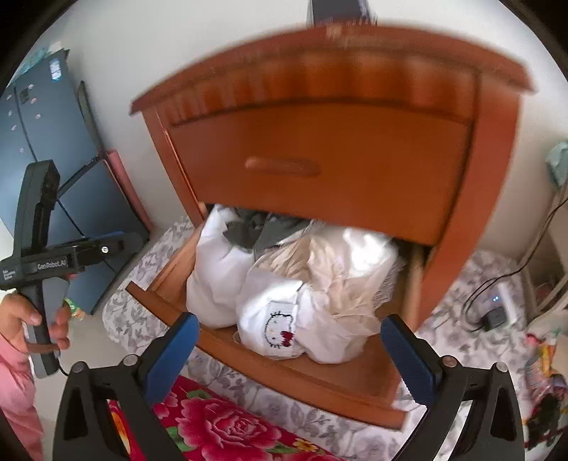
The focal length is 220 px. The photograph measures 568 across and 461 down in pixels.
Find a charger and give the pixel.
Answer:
(495,315)

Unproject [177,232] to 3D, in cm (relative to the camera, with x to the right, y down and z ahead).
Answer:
(-41.9, -5.8, 75.2)

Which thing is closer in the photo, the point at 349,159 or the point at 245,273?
the point at 349,159

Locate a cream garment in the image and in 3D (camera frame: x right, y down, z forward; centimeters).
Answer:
(340,269), at (6.6, 2.7, 26.6)

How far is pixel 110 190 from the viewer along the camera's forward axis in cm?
106.3

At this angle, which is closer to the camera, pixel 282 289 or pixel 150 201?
pixel 282 289

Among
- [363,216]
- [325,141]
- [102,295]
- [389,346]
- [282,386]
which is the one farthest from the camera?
[102,295]

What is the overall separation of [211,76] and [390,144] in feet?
0.613

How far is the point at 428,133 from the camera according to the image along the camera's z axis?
0.131 metres

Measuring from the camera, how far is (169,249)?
69.4 cm

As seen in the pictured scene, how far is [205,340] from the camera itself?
18.8cm

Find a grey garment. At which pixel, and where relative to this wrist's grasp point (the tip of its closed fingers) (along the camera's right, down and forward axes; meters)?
(256, 231), offset (-0.047, -0.062, 0.189)

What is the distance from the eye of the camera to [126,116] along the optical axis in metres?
0.744

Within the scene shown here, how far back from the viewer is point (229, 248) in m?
0.323

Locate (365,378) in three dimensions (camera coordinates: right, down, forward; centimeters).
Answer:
(9.3, 15.6, 21.5)

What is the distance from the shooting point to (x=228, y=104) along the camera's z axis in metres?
0.190

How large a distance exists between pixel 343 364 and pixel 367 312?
0.232 feet

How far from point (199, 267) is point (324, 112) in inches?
11.08

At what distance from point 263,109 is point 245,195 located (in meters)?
0.131

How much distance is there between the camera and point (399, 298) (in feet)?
0.902
